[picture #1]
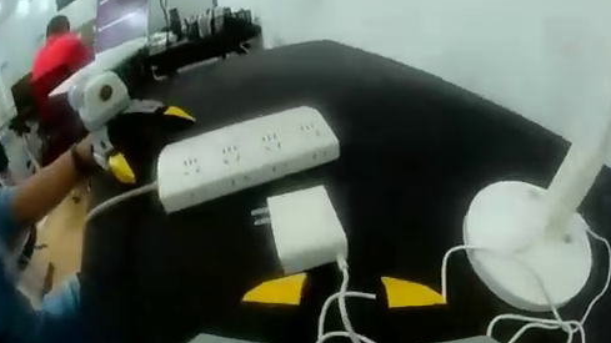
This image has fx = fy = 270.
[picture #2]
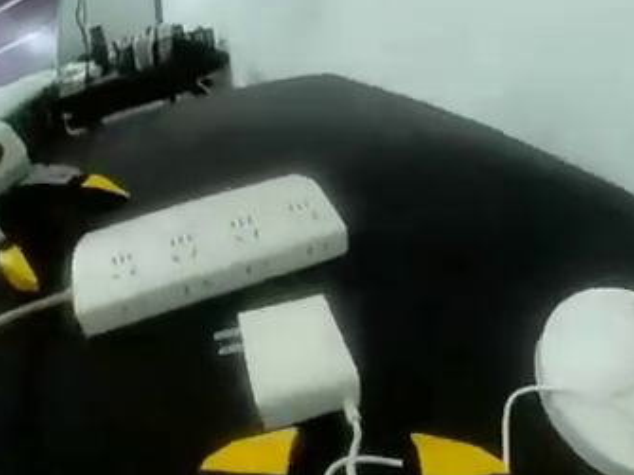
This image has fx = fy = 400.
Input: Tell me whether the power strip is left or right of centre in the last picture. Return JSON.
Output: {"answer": "left"}
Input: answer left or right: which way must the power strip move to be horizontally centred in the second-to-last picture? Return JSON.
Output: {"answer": "right"}
